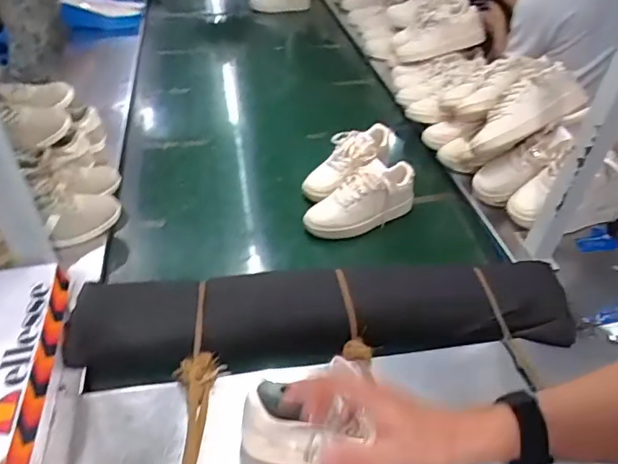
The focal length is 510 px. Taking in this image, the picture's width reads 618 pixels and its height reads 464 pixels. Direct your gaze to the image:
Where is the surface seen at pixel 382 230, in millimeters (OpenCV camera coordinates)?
(156, -4, 1083)

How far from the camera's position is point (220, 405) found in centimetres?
71.6

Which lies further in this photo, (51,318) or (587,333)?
(587,333)

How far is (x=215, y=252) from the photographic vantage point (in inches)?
41.62

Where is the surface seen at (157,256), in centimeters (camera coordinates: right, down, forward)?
(-30.5, 4.9, 102.4)

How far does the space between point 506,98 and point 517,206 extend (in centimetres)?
22.5

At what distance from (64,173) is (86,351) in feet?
1.250

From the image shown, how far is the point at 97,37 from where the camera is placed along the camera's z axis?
1771 mm

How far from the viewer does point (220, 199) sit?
1.142 m

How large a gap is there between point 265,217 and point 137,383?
1.576ft

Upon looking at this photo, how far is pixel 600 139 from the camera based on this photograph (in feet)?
2.564

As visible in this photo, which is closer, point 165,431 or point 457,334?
point 165,431

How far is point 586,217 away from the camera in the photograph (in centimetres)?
98.3

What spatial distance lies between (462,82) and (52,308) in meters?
1.002

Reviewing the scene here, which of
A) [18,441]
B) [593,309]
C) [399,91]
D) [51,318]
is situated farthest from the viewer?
[399,91]

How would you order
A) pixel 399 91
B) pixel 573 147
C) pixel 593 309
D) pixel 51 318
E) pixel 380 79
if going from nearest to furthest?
pixel 51 318 → pixel 573 147 → pixel 593 309 → pixel 399 91 → pixel 380 79

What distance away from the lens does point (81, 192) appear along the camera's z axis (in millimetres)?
968

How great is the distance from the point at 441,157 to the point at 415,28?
1.501ft

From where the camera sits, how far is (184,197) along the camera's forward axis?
3.703 feet

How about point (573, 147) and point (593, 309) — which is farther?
point (593, 309)

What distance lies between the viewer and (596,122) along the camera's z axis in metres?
0.764

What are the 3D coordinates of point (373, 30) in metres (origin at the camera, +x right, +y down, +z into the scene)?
(0.203, -0.634, 1.601)

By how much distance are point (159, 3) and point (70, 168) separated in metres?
1.150
